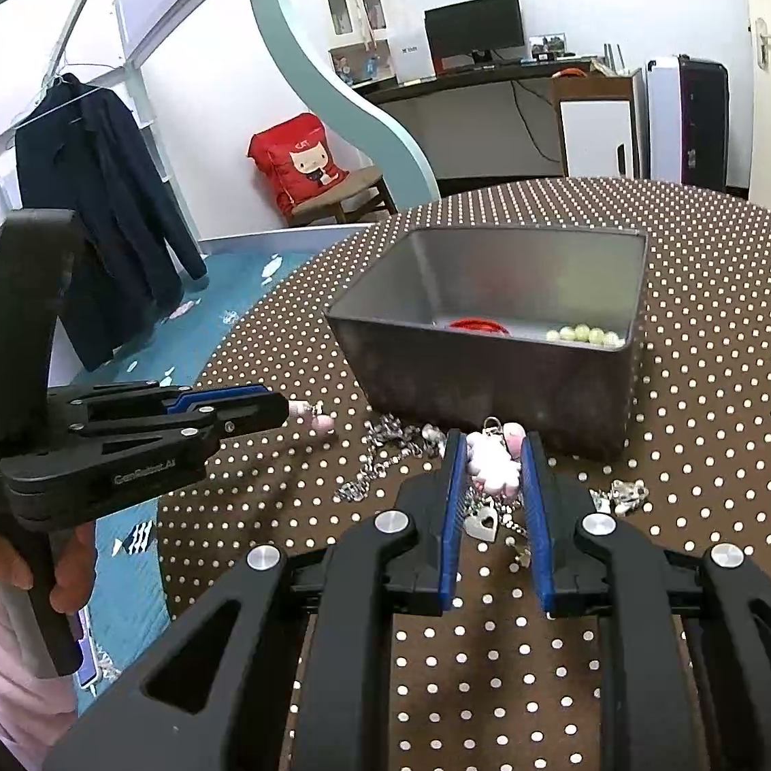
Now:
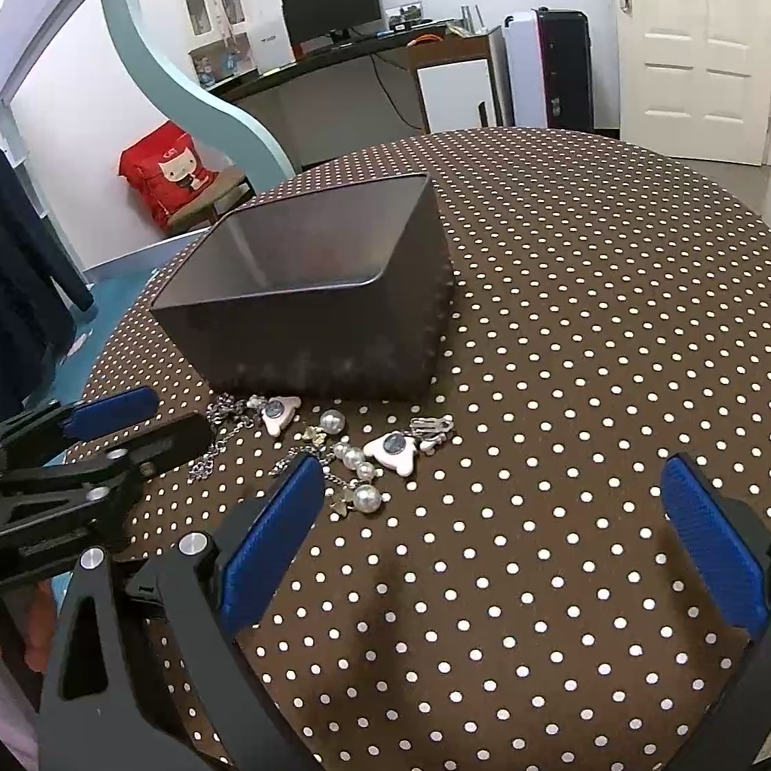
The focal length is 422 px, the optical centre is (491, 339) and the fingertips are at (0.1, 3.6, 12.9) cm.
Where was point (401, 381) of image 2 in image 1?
[602, 442]
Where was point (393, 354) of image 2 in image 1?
[609, 417]
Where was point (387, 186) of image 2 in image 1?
[603, 242]
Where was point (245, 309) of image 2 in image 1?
[445, 341]
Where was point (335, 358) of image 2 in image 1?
[527, 405]
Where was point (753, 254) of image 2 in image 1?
out of view
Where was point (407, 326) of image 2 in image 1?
[623, 390]
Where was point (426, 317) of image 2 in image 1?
[633, 382]
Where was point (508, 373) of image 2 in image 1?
[697, 448]
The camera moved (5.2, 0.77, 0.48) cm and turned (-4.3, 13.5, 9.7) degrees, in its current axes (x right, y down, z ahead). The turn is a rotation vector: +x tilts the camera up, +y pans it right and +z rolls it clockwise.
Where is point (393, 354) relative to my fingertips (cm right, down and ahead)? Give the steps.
Same point in image 1: (609, 417)
Lens distortion: small
With the camera's turn undone = (609, 417) rotated by (4.3, -13.5, -9.7) degrees = (515, 371)
Disparity in x = 515 - 393 = 122 px
Pixels from centre = 515 - 491 = 24 px
Depth = (focal length × move right - pixels from centre × move ahead) / disparity = (422 × 5.2 - 24 × 0.48) / 122 = (2194.4 - 11.52) / 122 = 2182.88 / 122 = 17.9 cm
Right of the camera = (x - centre x) × depth / focal length = (393 - 491) × 17.9 / 422 = -4.2 cm
Down from the camera = (y - centre y) × depth / focal length = (354 - 339) × 17.9 / 422 = 0.6 cm
From the fingertips = (right, down, depth) - fingertips = (-4.2, 0.6, 17.9) - (0.1, 3.6, 12.9) = (-4.3, -3.0, 5.0) cm
Between the fingers? no
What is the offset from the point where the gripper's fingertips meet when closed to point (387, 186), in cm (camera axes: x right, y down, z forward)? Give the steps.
Same point in image 1: (603, 242)
Lens distortion: too large to triangulate
Depth by eye ≈ 21.2 cm
Right of the camera ≈ -5.6 cm
Down from the camera ≈ -8.2 cm
From the fingertips = (right, down, depth) - fingertips = (-5.6, -8.2, 21.2) - (0.1, 3.6, 12.9) = (-5.7, -11.8, 8.3) cm
Between the fingers? no
